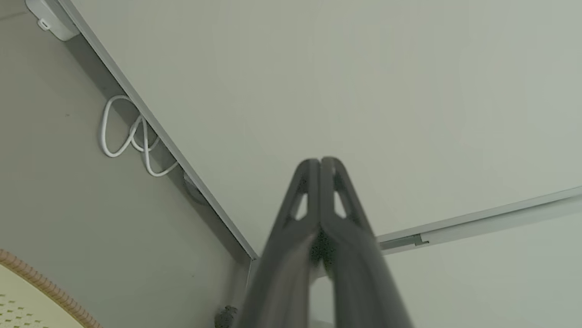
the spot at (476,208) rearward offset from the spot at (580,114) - 16.9 centimetres
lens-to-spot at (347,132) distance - 75.6 centimetres
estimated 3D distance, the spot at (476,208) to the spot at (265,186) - 48.7 centimetres
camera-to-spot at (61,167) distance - 66.5 centimetres
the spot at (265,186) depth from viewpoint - 86.7 centimetres
